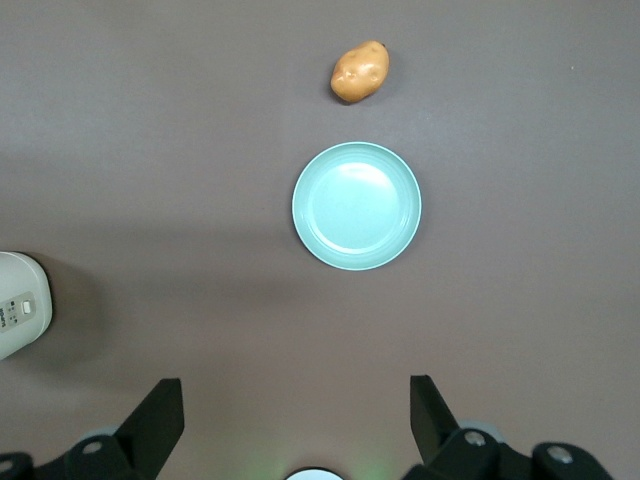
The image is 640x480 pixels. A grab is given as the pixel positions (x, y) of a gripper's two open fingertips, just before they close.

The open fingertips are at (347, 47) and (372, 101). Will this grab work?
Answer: Yes

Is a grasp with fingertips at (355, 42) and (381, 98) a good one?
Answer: Yes

